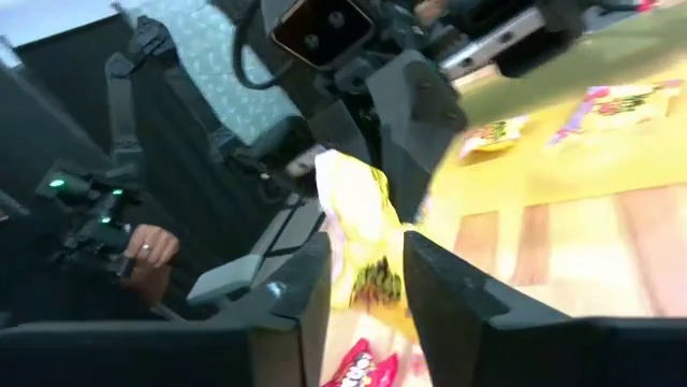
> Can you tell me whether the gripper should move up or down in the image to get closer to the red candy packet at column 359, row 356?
down
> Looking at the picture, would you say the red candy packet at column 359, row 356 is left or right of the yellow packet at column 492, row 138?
left
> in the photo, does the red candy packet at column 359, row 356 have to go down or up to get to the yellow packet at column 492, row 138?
up
